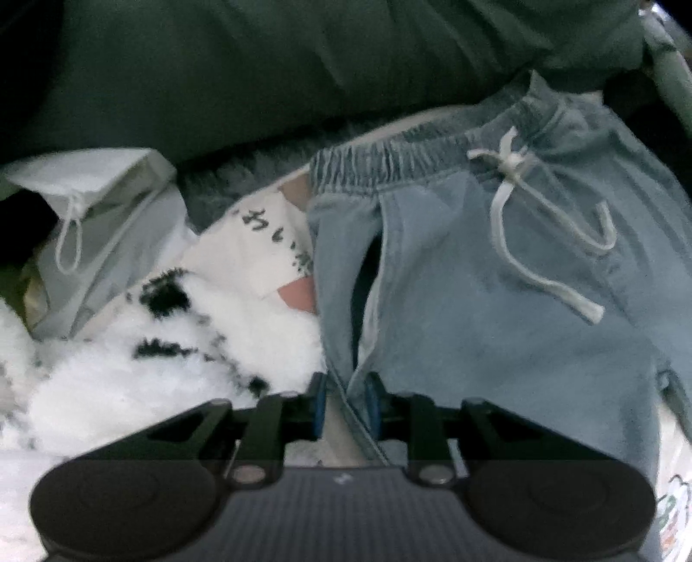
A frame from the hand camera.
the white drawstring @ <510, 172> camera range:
24.1 centimetres.
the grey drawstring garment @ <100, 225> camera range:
20.0 centimetres.
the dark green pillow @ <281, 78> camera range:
19.6 centimetres.
